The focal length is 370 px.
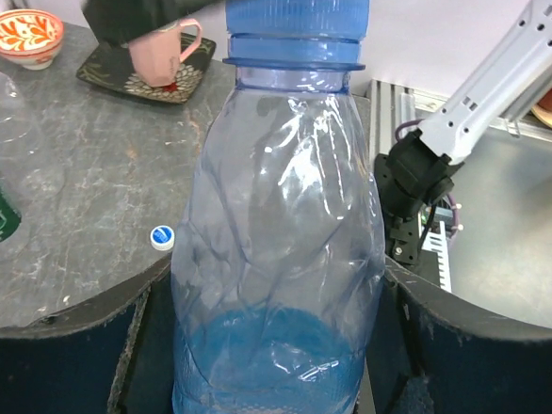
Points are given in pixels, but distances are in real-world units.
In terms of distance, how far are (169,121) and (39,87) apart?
222 mm

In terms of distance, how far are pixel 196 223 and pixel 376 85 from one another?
2.393 ft

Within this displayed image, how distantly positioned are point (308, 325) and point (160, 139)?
54.9 centimetres

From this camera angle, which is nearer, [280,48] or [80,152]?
[280,48]

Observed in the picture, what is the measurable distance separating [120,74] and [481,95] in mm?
553

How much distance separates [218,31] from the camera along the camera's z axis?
703 mm

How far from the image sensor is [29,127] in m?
0.412

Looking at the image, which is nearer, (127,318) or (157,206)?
(127,318)

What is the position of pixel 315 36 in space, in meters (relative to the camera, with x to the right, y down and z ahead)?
(0.008, -0.037, 0.079)

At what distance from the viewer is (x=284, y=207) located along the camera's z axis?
0.276 ft

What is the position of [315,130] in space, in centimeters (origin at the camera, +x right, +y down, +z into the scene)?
(0.9, -1.8, 8.6)

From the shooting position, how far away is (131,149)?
0.564 m

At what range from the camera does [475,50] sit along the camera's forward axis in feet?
2.181

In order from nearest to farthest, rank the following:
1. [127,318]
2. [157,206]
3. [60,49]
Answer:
[127,318] < [157,206] < [60,49]

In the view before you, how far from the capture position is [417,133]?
45.5cm

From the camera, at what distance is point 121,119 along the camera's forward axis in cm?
59.4

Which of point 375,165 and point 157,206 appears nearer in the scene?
point 157,206

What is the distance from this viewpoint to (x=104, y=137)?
1.866ft

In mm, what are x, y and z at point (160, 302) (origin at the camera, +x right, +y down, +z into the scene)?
(-32, 26, 101)

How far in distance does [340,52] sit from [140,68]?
0.599m

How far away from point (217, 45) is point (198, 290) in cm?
72.2

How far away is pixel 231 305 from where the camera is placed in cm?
8.6

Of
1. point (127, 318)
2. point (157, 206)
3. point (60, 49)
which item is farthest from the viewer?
point (60, 49)
